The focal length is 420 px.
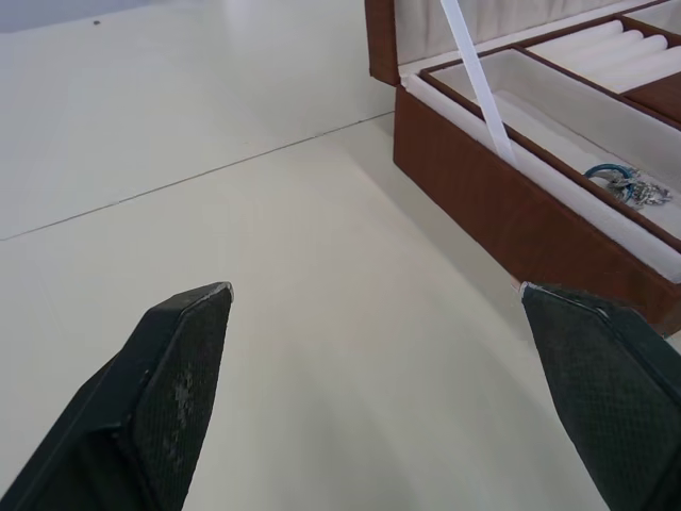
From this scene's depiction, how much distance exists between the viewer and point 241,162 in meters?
0.277

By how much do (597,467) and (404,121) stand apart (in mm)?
198

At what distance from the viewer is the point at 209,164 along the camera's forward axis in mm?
278

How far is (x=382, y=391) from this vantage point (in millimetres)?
162

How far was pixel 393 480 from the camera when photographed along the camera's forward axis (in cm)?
14.0

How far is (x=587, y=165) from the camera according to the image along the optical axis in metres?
0.199

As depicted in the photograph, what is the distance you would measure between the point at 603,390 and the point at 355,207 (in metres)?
0.180

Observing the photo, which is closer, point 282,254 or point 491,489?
point 491,489

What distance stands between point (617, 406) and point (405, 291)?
130 mm

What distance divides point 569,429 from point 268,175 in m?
0.221

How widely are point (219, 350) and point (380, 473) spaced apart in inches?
3.33

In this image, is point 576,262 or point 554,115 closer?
point 576,262

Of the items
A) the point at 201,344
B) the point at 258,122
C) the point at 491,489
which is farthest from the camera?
the point at 258,122

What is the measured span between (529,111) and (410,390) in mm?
169

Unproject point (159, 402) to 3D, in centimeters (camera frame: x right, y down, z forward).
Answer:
(-2.7, 2.2, 6.1)

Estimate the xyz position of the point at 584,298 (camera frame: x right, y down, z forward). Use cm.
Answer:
(4.7, 0.9, 7.9)

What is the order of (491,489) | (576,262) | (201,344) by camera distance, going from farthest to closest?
1. (576,262)
2. (491,489)
3. (201,344)

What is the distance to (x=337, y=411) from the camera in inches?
6.21

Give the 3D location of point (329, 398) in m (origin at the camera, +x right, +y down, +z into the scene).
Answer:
(-0.004, 0.056, 0.161)

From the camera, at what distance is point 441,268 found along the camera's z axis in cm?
20.5

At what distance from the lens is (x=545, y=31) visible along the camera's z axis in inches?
10.48

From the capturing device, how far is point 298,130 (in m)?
0.301

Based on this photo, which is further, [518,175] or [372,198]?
[372,198]
